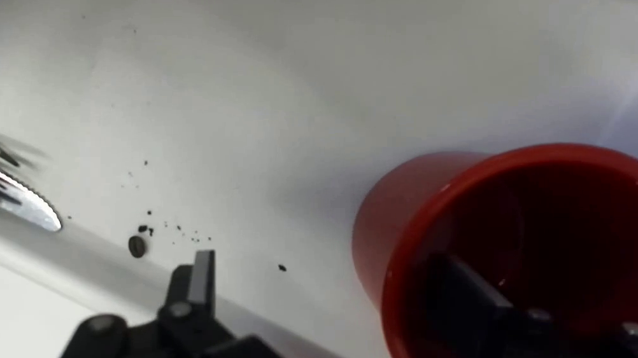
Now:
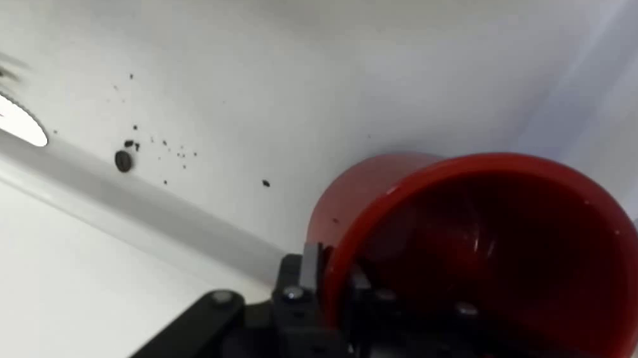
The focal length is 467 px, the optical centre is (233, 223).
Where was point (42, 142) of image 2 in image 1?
[55, 227]
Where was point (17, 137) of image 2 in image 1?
[31, 223]
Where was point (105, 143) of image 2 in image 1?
[119, 228]
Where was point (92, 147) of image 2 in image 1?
[106, 232]
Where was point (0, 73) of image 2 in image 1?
[17, 162]
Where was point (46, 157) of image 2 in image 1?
[59, 242]
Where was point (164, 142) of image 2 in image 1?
[178, 226]
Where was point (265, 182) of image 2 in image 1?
[280, 267]
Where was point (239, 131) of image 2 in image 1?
[255, 216]
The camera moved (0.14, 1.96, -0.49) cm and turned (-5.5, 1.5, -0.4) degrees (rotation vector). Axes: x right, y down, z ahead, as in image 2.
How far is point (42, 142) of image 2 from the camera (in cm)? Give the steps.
In image 1: (55, 227)
Lens distortion: small
With the camera's turn undone = (55, 227) rotated by (5.5, -1.5, 0.4) degrees = (40, 181)
Shift in y = 181 − 142 = 39 px
Pixels from centre = 181 − 223 = -42 px
Depth = (focal length × move down − pixels from centre × move ahead) ÷ shift = (467 × 1.96 − (-42) × (-0.49)) ÷ 39 = (915.32 − 20.58) ÷ 39 = 894.74 ÷ 39 = 22.9 cm
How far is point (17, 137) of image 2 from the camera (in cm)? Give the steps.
In image 1: (31, 223)
Lens distortion: small
With the camera's turn undone = (31, 223) rotated by (5.5, -1.5, 0.4) degrees = (15, 176)
Shift in y = 176 − 137 = 39 px
Pixels from centre = 176 − 223 = -47 px
Depth = (focal length × move down − pixels from centre × move ahead) ÷ shift = (467 × 1.96 − (-47) × (-0.49)) ÷ 39 = (915.32 − 23.03) ÷ 39 = 892.29 ÷ 39 = 22.9 cm
